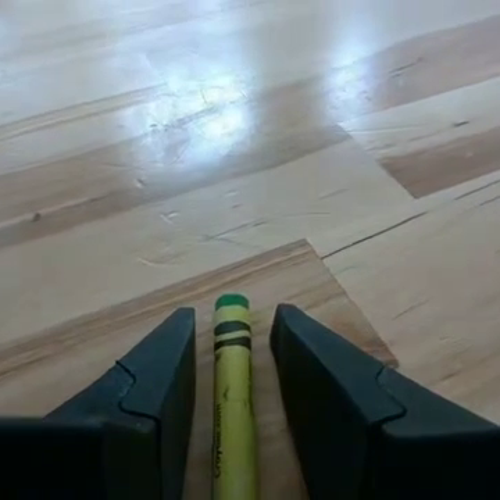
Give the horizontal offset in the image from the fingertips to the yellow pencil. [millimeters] left: 4 mm
